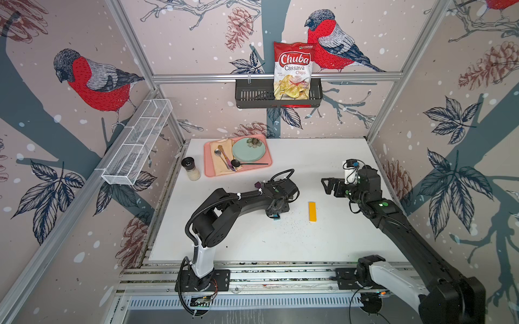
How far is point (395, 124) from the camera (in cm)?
104.6
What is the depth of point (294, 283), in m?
0.743
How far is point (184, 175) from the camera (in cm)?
105.7
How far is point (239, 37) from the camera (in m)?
0.839
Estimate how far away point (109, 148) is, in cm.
70.7
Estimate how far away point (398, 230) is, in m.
0.507
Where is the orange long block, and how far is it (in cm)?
(313, 207), 94.2 cm
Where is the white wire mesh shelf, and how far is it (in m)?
(123, 167), 0.709 m
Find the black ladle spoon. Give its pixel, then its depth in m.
(234, 163), 1.090 m
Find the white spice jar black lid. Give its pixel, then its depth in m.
(193, 172), 1.008 m
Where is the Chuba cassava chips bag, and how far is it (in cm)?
(293, 61), 83.9 cm
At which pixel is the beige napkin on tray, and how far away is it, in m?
(221, 168), 1.077 m
